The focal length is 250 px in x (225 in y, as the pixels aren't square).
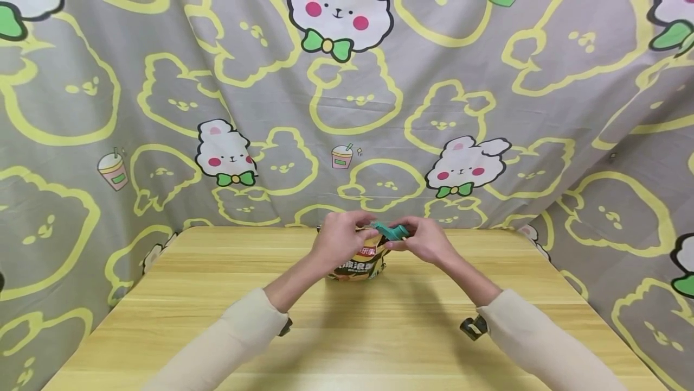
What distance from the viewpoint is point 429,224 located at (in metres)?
0.441

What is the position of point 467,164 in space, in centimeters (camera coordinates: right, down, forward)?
(31.0, -9.2, 65.0)

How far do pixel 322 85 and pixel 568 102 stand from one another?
19.89 inches

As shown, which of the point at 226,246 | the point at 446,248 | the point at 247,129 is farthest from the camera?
the point at 226,246

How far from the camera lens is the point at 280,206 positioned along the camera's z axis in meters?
0.709

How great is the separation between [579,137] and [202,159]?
0.846 metres

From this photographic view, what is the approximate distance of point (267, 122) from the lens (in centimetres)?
56.6

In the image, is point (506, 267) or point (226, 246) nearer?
point (506, 267)

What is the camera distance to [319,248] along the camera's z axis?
36.8 centimetres

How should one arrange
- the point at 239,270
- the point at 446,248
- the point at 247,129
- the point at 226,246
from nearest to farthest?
the point at 446,248
the point at 247,129
the point at 239,270
the point at 226,246

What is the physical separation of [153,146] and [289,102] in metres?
0.337

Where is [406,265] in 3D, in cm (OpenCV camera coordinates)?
(15.1, 19.3, 63.6)

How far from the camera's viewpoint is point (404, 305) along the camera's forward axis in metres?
0.530

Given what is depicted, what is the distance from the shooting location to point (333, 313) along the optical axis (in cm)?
51.0

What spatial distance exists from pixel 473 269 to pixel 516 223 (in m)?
0.469

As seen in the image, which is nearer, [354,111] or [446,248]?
[446,248]

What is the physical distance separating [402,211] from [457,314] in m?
0.311

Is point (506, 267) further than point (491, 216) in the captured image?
No

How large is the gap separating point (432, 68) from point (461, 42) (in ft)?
0.218

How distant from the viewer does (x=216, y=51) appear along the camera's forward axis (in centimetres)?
46.2

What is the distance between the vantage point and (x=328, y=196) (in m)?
0.709

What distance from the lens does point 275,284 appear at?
0.344 metres

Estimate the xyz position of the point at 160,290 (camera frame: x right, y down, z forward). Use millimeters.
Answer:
(-409, 229, 553)
